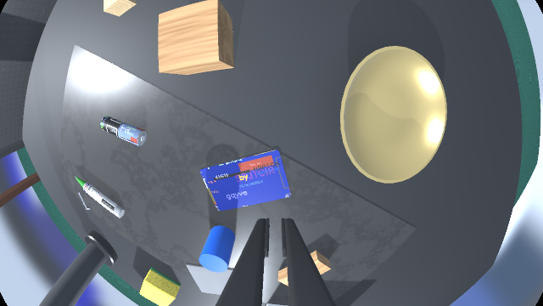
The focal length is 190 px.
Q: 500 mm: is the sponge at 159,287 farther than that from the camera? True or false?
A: False
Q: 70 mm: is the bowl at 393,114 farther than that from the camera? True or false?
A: True
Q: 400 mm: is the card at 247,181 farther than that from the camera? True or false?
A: False
